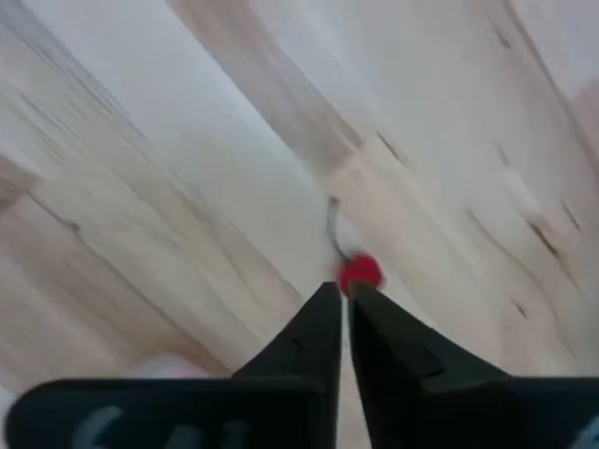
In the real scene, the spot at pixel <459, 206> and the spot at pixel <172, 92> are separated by 6.1 inches, point to point.
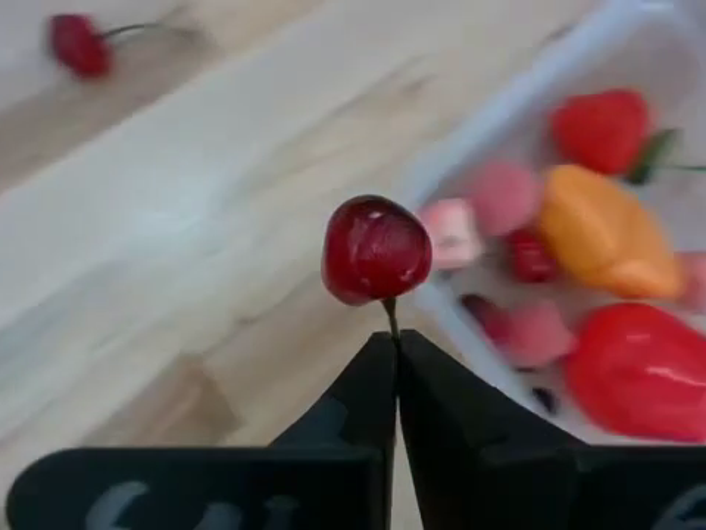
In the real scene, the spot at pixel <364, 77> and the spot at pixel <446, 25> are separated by 2.0 inches, point to point.
